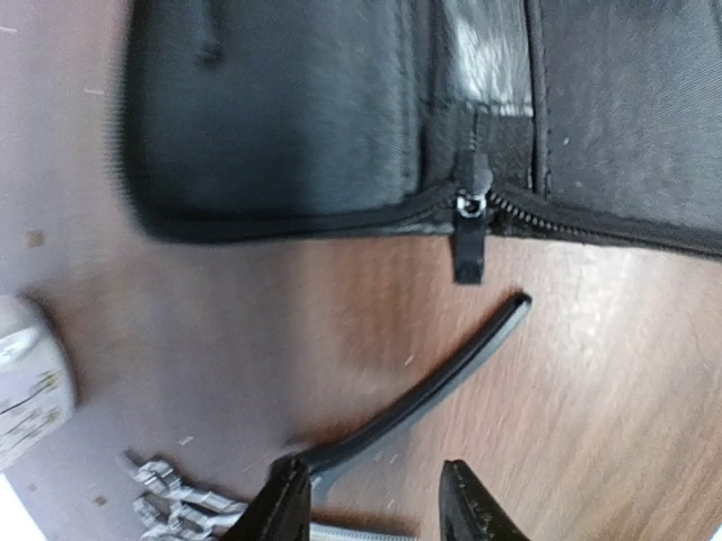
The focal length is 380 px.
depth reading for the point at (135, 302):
13.7cm
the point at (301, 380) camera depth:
13.1cm
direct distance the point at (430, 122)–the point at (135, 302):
13.2cm
